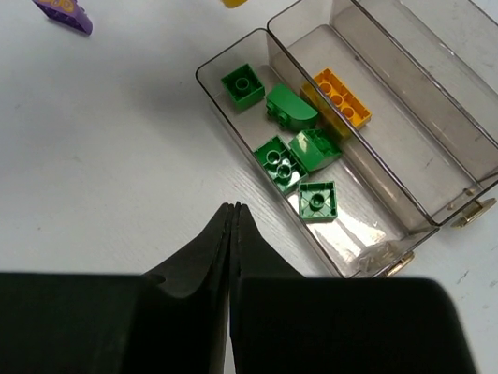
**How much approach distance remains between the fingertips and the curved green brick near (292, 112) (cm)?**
~17.1 cm.

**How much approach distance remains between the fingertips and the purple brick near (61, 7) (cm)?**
~30.8 cm.

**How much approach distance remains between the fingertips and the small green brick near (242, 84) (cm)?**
~21.7 cm.

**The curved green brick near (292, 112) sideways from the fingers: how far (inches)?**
Right by 1.7 in.

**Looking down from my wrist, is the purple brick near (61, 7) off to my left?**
Yep.

